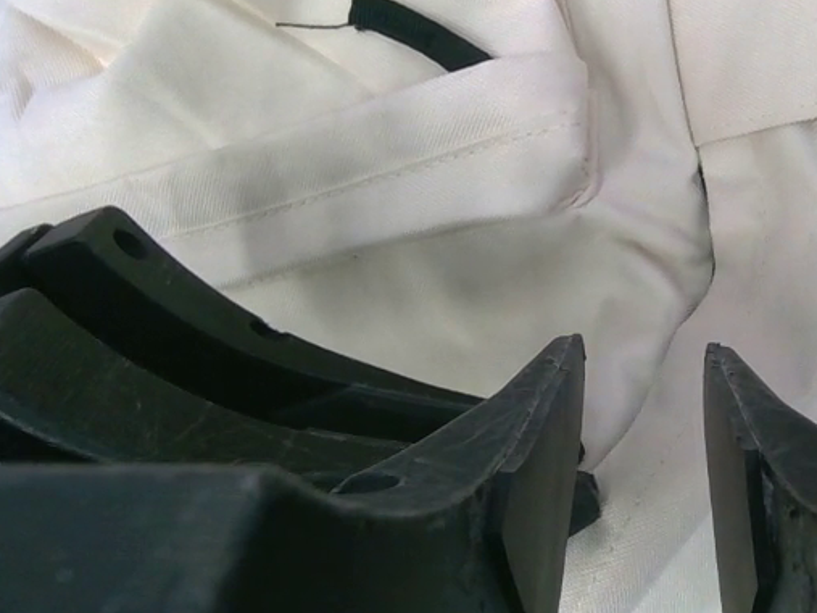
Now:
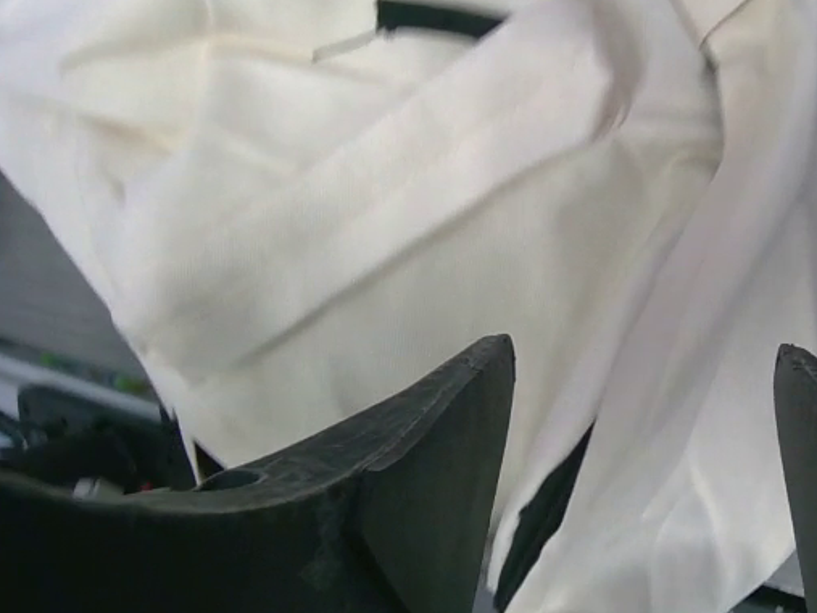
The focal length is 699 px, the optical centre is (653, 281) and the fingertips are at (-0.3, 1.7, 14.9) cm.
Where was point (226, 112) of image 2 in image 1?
[161, 51]
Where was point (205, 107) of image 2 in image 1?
[141, 37]
